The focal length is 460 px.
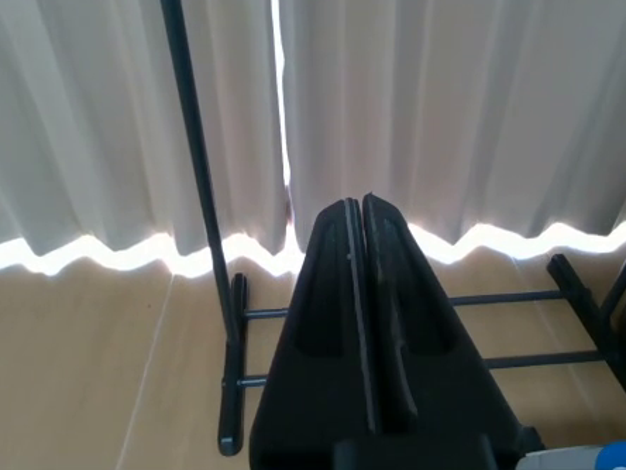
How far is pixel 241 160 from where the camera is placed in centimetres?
102.8

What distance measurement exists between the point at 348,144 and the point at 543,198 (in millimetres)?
496

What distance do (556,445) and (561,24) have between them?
0.77m

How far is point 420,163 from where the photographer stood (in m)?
1.03

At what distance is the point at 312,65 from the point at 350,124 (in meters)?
0.15

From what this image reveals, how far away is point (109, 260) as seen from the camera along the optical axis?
3.952ft

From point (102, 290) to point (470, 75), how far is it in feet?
3.23

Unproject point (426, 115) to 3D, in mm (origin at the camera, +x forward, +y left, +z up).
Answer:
(956, -238, 253)

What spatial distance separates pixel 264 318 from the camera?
1.03 metres

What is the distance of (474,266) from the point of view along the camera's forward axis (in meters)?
1.13

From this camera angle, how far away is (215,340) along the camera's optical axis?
1.02 meters

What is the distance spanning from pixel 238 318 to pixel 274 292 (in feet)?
0.41

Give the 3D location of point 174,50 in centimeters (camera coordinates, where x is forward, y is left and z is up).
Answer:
(58.6, 17.9, 23.8)

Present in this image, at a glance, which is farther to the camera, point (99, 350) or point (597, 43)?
point (99, 350)

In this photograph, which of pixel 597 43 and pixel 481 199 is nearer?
pixel 597 43

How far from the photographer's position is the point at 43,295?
1.13m

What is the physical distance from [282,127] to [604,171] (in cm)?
75.3

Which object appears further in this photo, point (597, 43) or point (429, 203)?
point (429, 203)

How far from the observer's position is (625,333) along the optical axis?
0.90 meters

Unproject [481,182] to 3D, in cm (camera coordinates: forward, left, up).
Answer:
(105.9, -39.4, 12.2)

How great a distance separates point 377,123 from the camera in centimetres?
96.6
